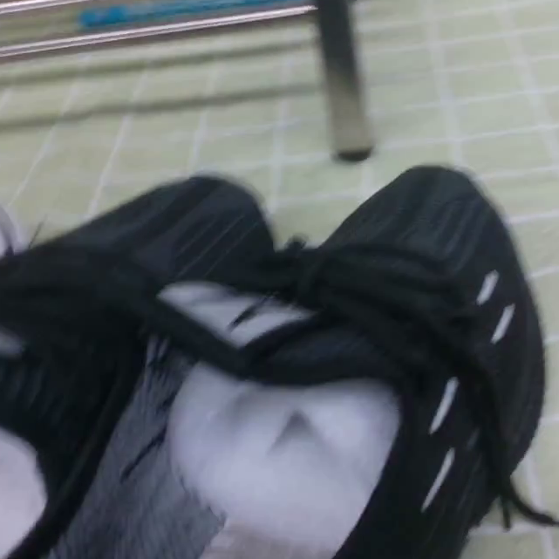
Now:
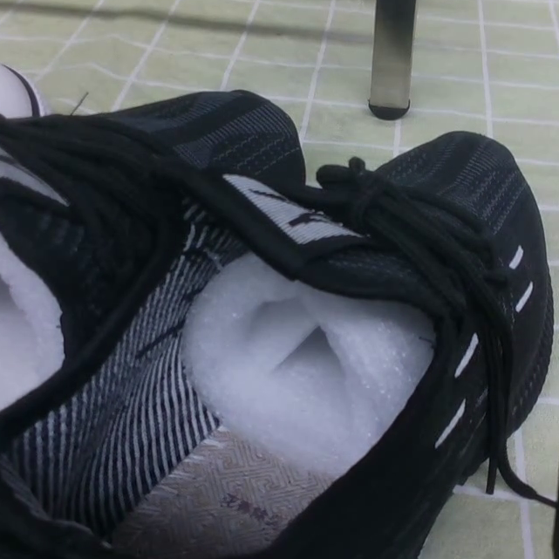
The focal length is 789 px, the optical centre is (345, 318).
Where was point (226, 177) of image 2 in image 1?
[164, 292]
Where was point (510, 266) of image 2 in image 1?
[479, 299]
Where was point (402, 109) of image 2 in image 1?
[366, 149]
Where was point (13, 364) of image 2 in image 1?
[12, 505]
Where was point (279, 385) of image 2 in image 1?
[273, 471]
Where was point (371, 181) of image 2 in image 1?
[310, 259]
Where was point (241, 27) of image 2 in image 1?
[201, 102]
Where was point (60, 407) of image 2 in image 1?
[49, 554]
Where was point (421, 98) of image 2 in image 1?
[384, 133]
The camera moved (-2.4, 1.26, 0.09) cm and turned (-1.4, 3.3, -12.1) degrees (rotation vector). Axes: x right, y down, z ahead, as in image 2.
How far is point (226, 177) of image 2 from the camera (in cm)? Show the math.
In image 1: (164, 292)
Lens distortion: small
Without the rotation = (164, 292) rotated by (1.4, -3.3, 12.1) degrees = (127, 229)
Parallax in x = 127 − 226 = -99 px
Pixels from centre = 127 − 345 = -218 px
Depth = (focal length × move right − pixels from centre × move ahead) / parallax = (789 × (-2.4) − (-218) × 0.09) / (-99) = (-1893.6 − (-19.62)) / (-99) = -1873.98 / (-99) = 18.9 cm
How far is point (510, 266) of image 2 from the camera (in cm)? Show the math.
In image 1: (479, 299)
Lens distortion: small
Without the rotation = (479, 299) rotated by (1.4, -3.3, 12.1) degrees = (436, 304)
Parallax in x = 436 − 510 = -74 px
Pixels from centre = 436 − 345 = 91 px
Depth = (focal length × move right − pixels from centre × move ahead) / parallax = (789 × (-2.4) − 91 × 0.09) / (-74) = (-1893.6 − 8.19) / (-74) = -1901.79 / (-74) = 25.7 cm
